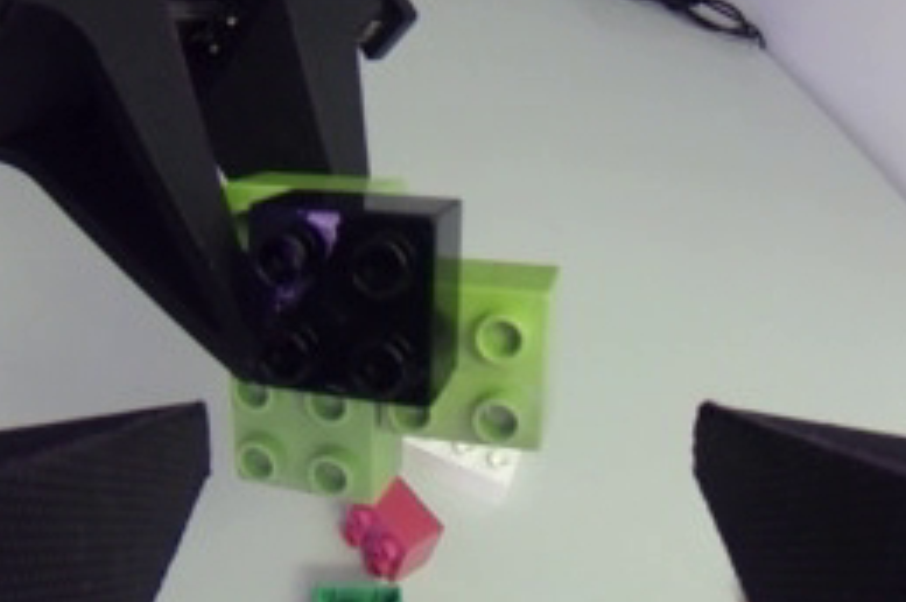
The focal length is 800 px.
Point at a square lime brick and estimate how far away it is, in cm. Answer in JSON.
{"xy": [320, 449], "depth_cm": 14.6}
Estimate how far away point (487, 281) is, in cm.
13.9
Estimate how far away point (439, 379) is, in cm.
12.7
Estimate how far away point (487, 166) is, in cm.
54.2
